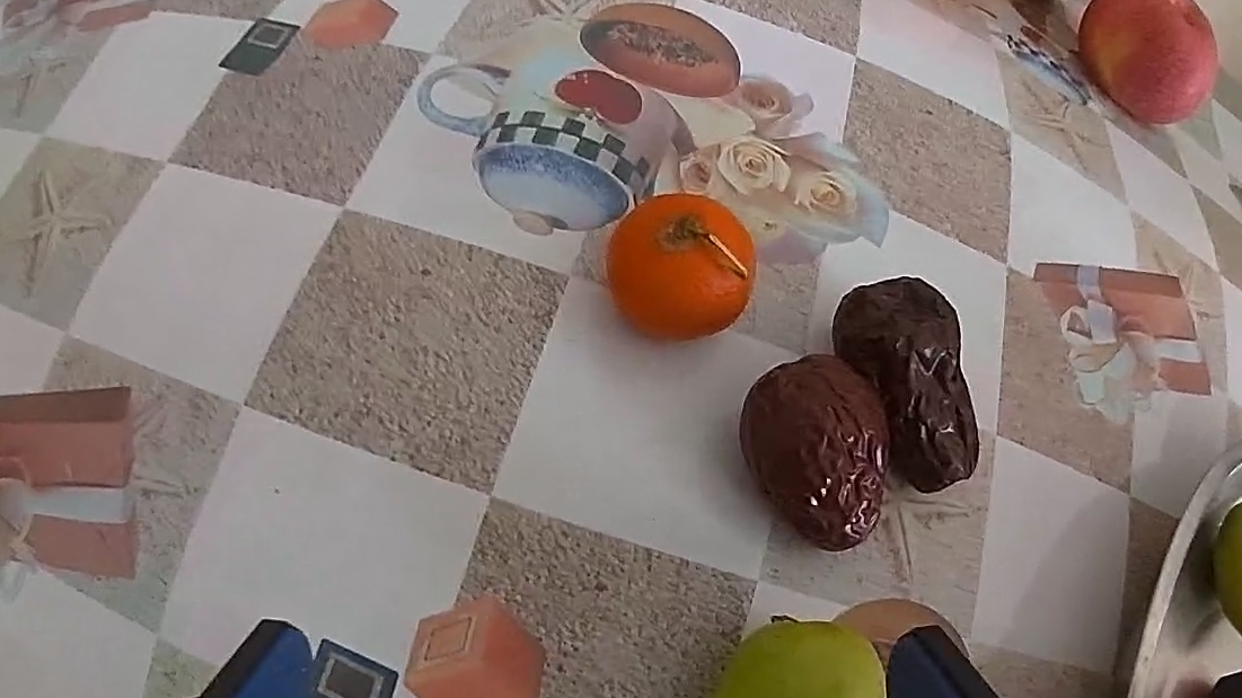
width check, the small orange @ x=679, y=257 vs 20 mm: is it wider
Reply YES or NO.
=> YES
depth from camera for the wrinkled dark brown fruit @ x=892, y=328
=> 15.2 cm
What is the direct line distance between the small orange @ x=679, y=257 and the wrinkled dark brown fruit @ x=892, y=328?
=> 5.3 cm
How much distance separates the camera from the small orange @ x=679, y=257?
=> 15.2 cm
